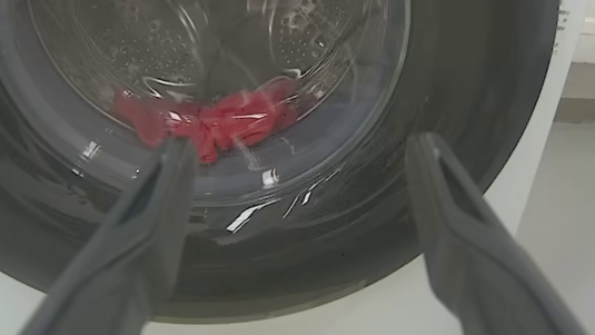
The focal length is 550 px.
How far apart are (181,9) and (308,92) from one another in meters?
0.134

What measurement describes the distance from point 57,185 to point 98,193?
32 mm

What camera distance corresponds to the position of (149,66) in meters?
0.474

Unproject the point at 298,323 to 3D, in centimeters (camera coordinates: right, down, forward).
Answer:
(0.2, 14.5, 55.1)

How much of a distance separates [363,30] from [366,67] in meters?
0.031

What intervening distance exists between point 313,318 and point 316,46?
0.851ft

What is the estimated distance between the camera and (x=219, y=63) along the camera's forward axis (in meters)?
0.479

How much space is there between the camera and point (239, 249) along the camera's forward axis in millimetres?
458

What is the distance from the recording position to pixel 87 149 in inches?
17.41

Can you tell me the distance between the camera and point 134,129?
1.627 feet

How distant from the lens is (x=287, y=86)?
1.619ft

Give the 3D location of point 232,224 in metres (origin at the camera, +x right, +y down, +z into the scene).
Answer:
(-0.052, 0.045, 0.459)

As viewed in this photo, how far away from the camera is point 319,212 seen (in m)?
0.449

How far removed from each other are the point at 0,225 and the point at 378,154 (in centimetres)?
28.9

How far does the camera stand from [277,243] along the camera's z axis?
45.6 centimetres

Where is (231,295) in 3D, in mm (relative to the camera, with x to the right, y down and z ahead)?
(-52, 101, 465)

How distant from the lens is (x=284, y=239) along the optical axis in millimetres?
455
